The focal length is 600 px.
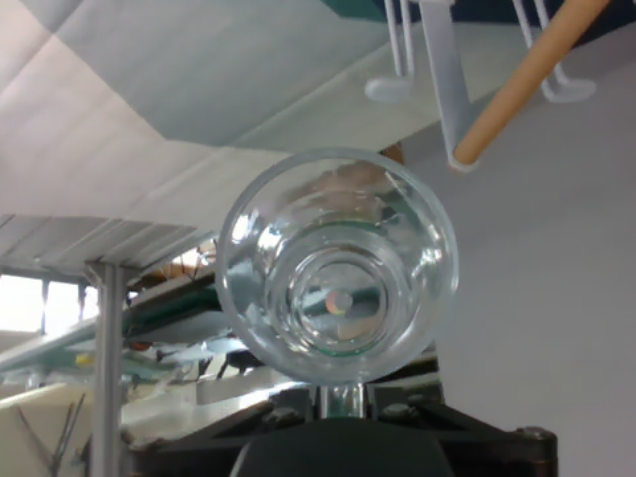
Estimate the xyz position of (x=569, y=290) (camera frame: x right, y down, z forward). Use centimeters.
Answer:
(30.2, 6.3, 70.8)

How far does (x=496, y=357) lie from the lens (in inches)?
30.35

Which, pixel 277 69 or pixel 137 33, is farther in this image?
pixel 277 69

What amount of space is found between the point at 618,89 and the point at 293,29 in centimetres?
40.2

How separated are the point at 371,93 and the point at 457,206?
535mm

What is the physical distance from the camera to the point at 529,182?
2.474ft

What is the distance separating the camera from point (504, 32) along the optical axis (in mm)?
524

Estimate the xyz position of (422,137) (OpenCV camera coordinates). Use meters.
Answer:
(0.151, -0.147, 0.860)

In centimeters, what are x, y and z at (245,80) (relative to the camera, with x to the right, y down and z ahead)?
(-6.6, -14.6, 55.6)

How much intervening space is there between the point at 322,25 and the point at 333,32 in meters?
0.012

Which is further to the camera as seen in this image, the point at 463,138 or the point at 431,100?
the point at 431,100

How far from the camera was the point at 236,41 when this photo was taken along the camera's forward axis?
1.659ft

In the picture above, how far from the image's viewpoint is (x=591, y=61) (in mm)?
695

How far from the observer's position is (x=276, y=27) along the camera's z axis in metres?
0.494

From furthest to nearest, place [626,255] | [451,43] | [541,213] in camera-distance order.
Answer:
[541,213] > [626,255] > [451,43]

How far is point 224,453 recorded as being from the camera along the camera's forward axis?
0.118 meters

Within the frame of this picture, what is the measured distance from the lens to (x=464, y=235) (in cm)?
81.5

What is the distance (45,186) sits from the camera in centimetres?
70.5

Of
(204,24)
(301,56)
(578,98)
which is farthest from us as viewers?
(301,56)

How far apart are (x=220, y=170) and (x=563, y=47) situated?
517 mm

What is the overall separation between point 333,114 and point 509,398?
42.5 cm

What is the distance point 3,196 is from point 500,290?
2.005ft

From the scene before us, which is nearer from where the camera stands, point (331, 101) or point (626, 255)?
point (331, 101)
